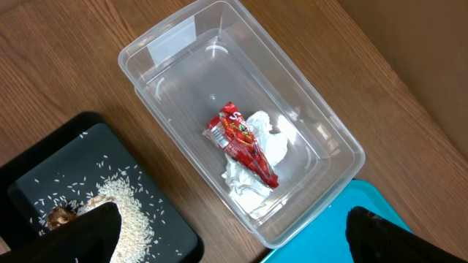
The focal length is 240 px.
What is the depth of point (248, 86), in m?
0.422
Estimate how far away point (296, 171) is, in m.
0.411
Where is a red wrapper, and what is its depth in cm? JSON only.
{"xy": [229, 134], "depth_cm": 33.7}
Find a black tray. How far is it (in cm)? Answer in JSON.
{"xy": [62, 159], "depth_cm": 35.7}
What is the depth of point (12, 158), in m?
0.349
